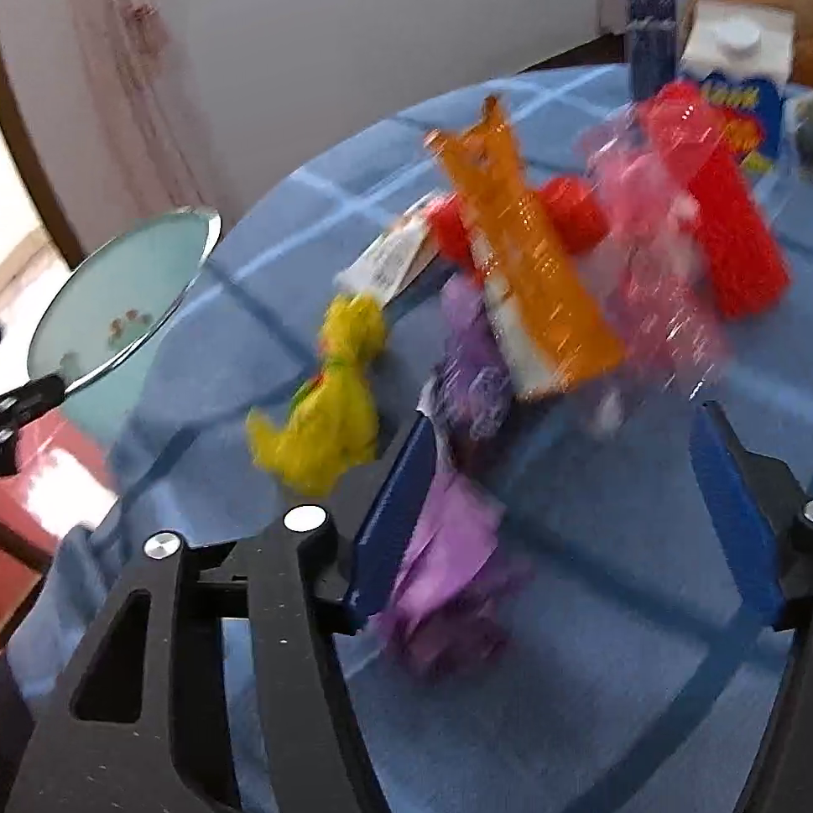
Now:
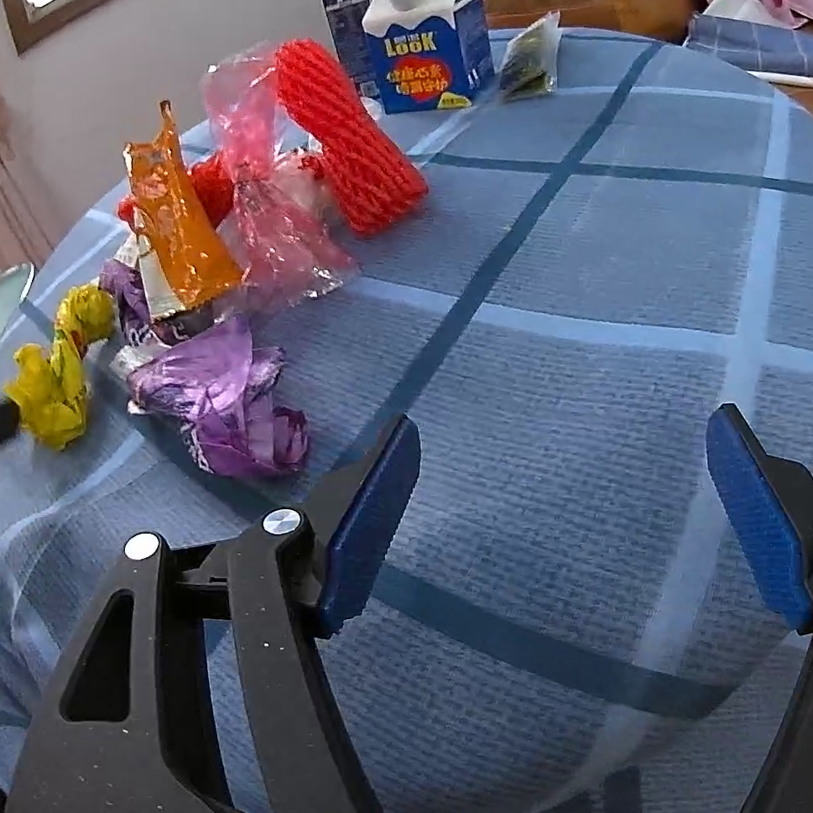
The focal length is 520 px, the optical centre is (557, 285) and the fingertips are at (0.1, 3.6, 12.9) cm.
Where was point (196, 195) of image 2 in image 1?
[555, 232]
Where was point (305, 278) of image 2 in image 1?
[700, 368]
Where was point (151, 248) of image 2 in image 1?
[509, 293]
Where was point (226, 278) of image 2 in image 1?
[608, 350]
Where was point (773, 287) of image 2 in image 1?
out of view
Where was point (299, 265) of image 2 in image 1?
[694, 352]
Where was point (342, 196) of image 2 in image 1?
[717, 276]
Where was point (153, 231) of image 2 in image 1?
[504, 268]
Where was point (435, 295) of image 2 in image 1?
out of view
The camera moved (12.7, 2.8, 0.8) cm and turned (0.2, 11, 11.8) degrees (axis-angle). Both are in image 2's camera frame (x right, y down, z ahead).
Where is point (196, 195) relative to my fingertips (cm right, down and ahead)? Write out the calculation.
Same point in image 1: (555, 232)
Lens distortion: too large to triangulate
Depth by eye: about 20.9 cm
Right of the camera: about -17.9 cm
Down from the camera: about -4.4 cm
Offset = (right, down, depth) - fingertips = (-17.9, -4.4, 20.9) - (0.1, 3.6, 12.9) = (-18.0, -8.0, 8.0) cm
Between the fingers? no
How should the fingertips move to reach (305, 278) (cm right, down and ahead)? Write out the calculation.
Same point in image 1: (700, 368)
Lens distortion: too large to triangulate
Depth by eye: about 20.1 cm
Right of the camera: about -10.6 cm
Down from the camera: about -0.3 cm
Offset = (right, down, depth) - fingertips = (-10.6, -0.3, 20.1) - (0.1, 3.6, 12.9) = (-10.7, -3.9, 7.2) cm
Between the fingers? no
